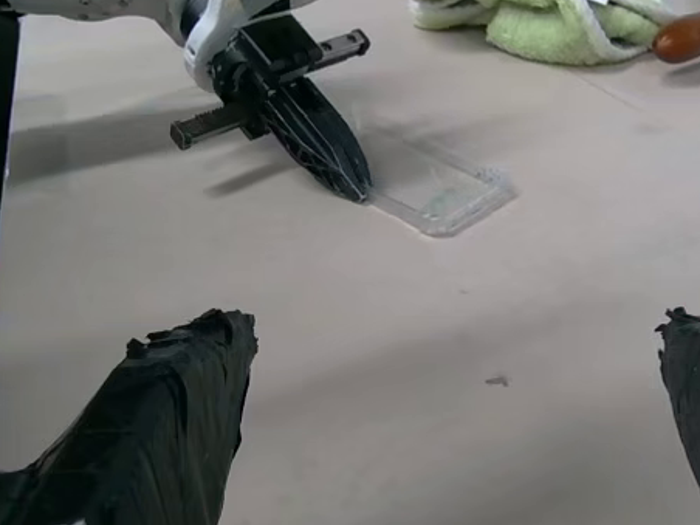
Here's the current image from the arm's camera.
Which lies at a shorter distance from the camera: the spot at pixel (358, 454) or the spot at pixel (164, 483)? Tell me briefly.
Going with the spot at pixel (164, 483).

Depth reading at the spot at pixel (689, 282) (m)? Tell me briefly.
0.243m from the camera.

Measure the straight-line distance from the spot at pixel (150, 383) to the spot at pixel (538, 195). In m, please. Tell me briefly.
That's roughly 0.261m.

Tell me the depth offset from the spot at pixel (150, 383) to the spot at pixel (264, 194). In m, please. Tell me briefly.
I'd say 0.246m.

